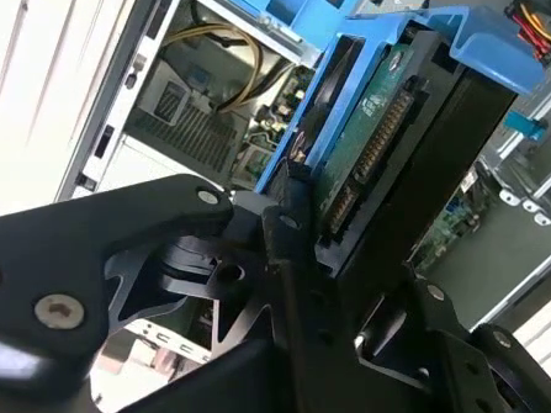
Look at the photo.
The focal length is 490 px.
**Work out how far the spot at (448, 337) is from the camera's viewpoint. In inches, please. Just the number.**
3.8

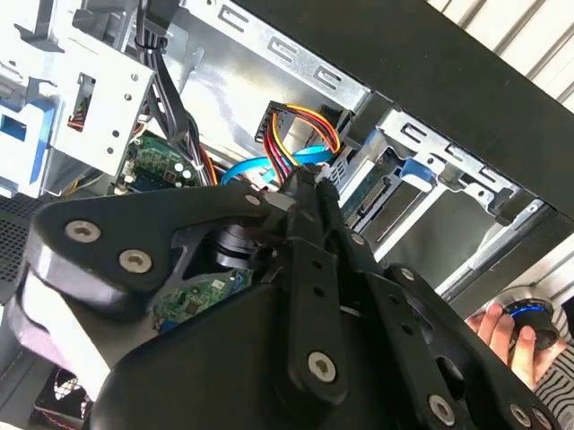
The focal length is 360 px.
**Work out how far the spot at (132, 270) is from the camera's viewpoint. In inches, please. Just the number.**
2.7

